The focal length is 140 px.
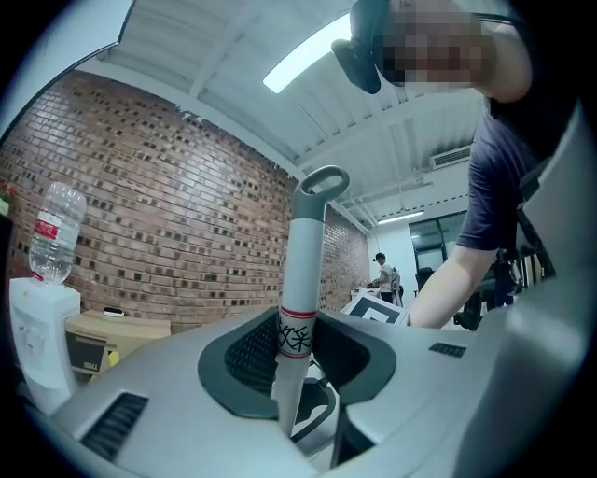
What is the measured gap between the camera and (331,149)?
1.750m

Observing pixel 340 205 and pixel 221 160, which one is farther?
pixel 340 205

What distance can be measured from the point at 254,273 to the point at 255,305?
0.980 ft

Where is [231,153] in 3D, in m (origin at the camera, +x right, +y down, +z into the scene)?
(-0.596, -0.806, 1.182)

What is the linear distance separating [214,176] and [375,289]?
3.315 metres

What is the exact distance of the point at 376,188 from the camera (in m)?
2.703

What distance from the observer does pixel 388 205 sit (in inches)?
134.62

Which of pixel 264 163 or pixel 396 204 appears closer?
pixel 264 163

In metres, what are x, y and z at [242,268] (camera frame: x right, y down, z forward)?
(-0.430, 0.269, 1.144)

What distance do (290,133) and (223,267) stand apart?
6.049 feet

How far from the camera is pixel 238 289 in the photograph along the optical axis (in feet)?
3.537

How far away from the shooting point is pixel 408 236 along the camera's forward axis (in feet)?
12.103

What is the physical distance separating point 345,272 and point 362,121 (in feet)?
8.459

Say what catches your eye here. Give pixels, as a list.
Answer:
- long white handle (303, 272)

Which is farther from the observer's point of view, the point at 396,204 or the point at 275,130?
the point at 396,204

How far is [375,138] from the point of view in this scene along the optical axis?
5.450 ft

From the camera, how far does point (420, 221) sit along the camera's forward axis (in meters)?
3.668

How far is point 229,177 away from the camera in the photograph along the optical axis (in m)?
1.144
